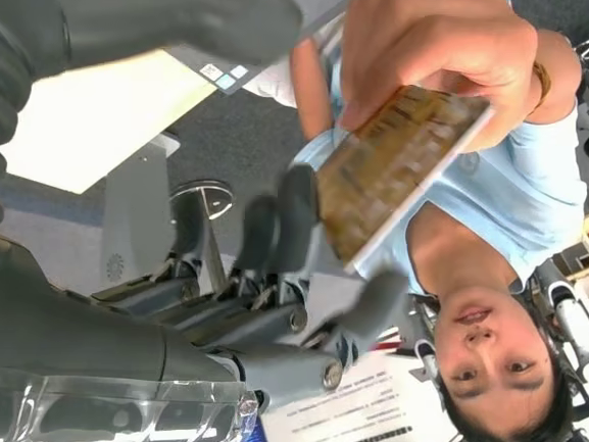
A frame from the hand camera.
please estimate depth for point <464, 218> 620 millimeters, roughly.
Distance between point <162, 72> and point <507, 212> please 482 millimeters
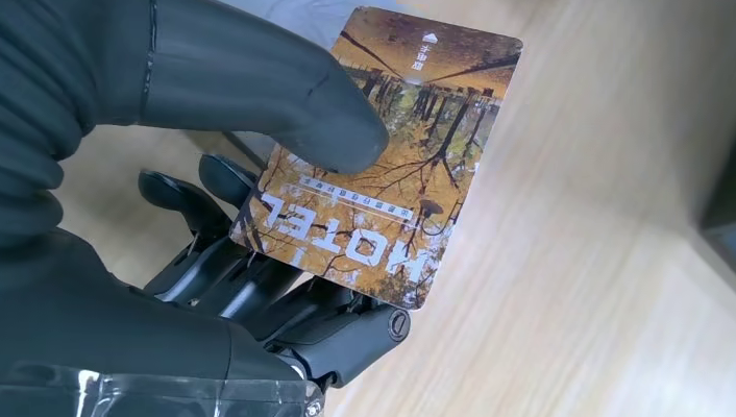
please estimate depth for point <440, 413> 209 millimeters, roughly.
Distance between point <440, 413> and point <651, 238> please 170 millimeters
